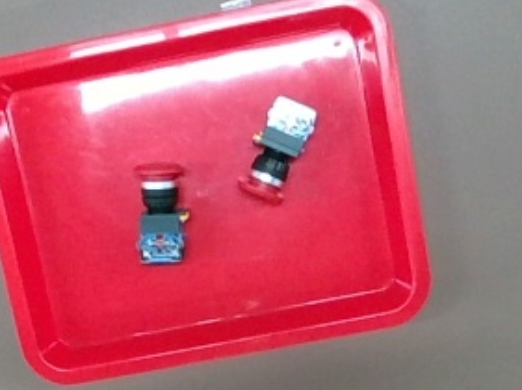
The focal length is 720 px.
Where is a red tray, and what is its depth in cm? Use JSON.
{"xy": [327, 264], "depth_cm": 60.7}
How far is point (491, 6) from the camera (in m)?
0.569
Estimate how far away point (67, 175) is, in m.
0.599
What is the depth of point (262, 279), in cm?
61.0
